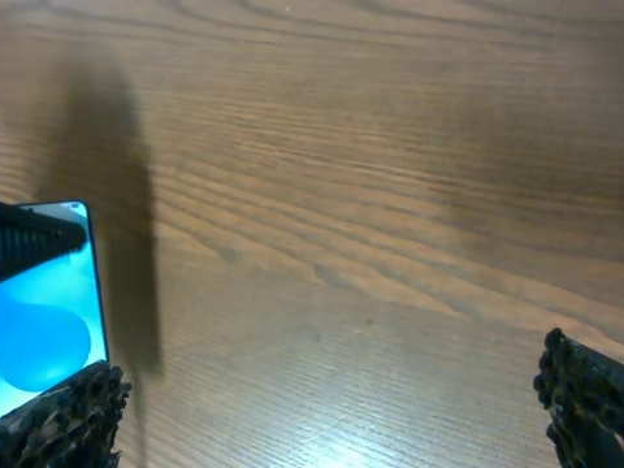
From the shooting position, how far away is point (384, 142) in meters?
0.308

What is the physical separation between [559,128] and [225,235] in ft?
0.811

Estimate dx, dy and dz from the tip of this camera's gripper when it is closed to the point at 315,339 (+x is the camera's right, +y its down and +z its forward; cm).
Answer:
(0.2, 3.8, 19.6)

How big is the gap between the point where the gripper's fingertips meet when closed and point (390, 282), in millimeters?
195

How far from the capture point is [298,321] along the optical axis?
0.977ft

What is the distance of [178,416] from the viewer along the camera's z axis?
31.2cm

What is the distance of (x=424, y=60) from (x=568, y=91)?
0.328ft

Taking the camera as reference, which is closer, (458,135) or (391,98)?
(458,135)

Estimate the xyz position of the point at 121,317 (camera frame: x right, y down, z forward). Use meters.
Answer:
(-0.158, 0.069, 0.349)

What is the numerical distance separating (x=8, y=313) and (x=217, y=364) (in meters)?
0.143

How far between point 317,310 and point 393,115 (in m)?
0.152

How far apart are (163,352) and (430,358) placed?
0.202m

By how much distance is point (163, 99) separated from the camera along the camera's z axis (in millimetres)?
391

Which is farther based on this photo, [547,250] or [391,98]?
[391,98]

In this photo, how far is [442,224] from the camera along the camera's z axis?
280 mm

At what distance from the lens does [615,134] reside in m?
0.258

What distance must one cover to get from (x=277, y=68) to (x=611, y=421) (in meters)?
0.342

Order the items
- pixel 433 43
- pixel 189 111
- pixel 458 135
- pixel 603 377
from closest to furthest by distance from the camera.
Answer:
pixel 603 377
pixel 458 135
pixel 433 43
pixel 189 111

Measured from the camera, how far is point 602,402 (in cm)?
7.4

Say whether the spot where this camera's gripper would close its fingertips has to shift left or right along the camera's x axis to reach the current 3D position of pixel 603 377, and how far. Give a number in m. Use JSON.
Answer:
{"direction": "right", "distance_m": 0.053}

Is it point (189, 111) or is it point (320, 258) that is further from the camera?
point (189, 111)

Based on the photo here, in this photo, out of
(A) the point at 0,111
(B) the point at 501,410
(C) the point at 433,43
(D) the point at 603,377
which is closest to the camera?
(D) the point at 603,377

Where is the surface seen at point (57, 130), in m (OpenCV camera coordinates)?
(-0.261, -0.106, 0.430)

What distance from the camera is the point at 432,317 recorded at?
0.883 ft

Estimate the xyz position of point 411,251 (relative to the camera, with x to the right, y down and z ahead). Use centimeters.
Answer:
(6.7, 1.2, 28.3)

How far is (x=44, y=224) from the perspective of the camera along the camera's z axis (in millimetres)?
289

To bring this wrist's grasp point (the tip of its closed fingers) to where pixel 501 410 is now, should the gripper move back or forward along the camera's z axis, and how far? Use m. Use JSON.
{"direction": "forward", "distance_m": 0.149}
